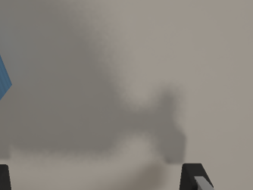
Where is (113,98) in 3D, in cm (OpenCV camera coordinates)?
(-0.6, 0.2, 14.1)

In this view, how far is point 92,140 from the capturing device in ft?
0.487

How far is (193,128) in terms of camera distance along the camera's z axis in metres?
0.149

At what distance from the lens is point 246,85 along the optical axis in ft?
0.466

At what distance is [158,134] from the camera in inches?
5.88

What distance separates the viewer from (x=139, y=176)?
15.8 centimetres

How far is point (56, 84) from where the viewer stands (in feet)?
0.447

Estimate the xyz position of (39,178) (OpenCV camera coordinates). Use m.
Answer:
(-0.044, 0.043, 0.156)

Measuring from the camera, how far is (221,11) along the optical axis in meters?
0.129

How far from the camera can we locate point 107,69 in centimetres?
13.5

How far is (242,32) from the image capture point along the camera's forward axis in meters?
0.133
